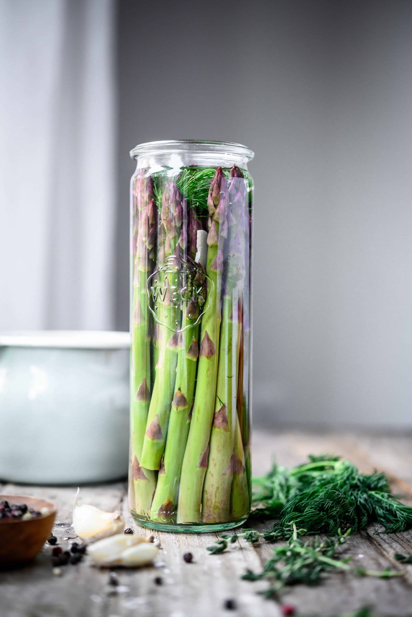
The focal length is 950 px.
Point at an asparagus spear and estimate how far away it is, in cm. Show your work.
Position in the image: (227, 363)
Edges: (217, 521), (239, 171)
Size in pixels = sqrt((239 - 217)^2 + (521 - 171)^2) = 351 px
Real size ≈ 19.3 cm
Distance from the camera = focal length * real size / size in pixels = 950 * 19.3 / 351 = 52.2 cm
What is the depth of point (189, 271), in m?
0.513
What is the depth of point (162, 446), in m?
0.516
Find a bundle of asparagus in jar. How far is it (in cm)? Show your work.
Position in the image: (191, 346)
Edges: (187, 528), (203, 145)
Size in pixels = sqrt((203 - 187)^2 + (528 - 145)^2) = 383 px
Real size ≈ 20.9 cm
Distance from the camera = focal length * real size / size in pixels = 950 * 20.9 / 383 = 51.8 cm
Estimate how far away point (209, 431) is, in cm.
51.3
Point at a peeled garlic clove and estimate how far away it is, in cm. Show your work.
Position in the image: (123, 555)
Edges: (89, 555), (157, 553)
Size in pixels = sqrt((157 - 89)^2 + (555 - 553)^2) = 68 px
Real size ≈ 3.3 cm
Distance from the camera = focal length * real size / size in pixels = 950 * 3.3 / 68 = 46.1 cm
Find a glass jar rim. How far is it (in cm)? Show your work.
Position in the image: (192, 148)
Edges: (130, 150), (254, 153)
Size in pixels = sqrt((254 - 130)^2 + (153 - 150)^2) = 124 px
Real size ≈ 6.8 cm
Distance from the camera = focal length * real size / size in pixels = 950 * 6.8 / 124 = 52.1 cm
